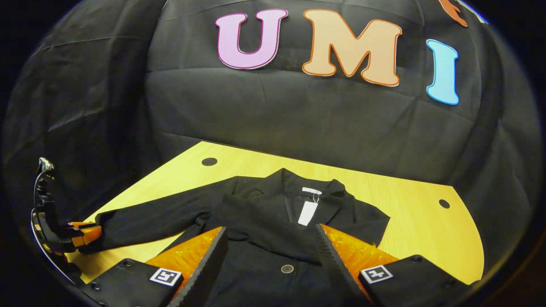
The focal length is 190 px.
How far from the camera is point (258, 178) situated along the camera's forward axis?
529 mm

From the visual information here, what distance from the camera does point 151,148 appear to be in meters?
0.936

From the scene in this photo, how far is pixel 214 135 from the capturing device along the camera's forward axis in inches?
31.62

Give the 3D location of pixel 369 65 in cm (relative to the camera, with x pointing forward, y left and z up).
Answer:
(51.9, -33.2, 35.5)

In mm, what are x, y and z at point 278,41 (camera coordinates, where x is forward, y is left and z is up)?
(572, -24, 470)

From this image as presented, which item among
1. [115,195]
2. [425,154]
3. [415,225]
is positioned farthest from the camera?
[115,195]

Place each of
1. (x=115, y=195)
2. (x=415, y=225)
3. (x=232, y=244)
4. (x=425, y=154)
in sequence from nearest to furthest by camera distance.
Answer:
(x=232, y=244), (x=415, y=225), (x=425, y=154), (x=115, y=195)

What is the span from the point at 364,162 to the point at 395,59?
46.8 cm

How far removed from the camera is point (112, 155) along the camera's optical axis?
0.658 metres

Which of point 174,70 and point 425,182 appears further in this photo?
point 174,70

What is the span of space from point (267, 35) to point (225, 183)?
0.615 metres

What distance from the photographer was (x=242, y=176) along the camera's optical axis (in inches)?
20.91

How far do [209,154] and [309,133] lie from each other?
39.2 cm

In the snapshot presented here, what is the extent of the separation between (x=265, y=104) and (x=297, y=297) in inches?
26.61

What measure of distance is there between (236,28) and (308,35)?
29.3 centimetres

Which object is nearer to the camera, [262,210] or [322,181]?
[262,210]

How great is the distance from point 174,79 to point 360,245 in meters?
0.961

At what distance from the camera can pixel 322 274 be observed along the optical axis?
9.93 inches

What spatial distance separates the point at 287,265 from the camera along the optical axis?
0.269 m

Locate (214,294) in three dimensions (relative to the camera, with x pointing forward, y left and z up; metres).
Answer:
(0.198, 0.092, -0.247)

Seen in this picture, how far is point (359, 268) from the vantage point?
7.4cm

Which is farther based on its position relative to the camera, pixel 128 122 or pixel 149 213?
pixel 128 122

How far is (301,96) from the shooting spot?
0.641 metres
